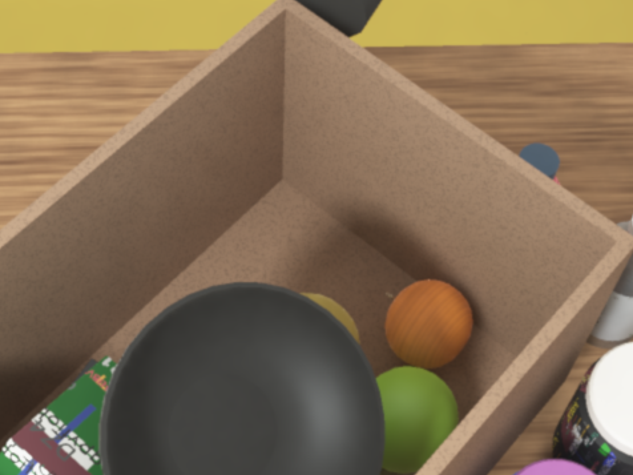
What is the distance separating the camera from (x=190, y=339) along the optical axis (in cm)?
72.7

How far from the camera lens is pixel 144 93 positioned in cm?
107.6

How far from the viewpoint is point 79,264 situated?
833 millimetres

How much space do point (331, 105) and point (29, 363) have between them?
0.941 ft

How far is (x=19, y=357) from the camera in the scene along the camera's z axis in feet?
2.780

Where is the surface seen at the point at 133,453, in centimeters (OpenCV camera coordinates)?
(-10.6, 12.5, 70.4)

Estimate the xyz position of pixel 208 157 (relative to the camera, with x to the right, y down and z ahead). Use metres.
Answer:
(-0.080, -0.059, 0.892)

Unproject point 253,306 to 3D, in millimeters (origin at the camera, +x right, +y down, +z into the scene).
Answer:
(-38, 42, 731)

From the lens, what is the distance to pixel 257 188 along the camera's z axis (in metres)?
1.000

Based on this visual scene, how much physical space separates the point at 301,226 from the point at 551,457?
276 millimetres

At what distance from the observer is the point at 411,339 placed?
0.899m

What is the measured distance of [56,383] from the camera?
36.32 inches

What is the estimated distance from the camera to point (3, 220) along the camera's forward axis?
3.297 ft

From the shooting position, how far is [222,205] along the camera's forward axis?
96.6 centimetres
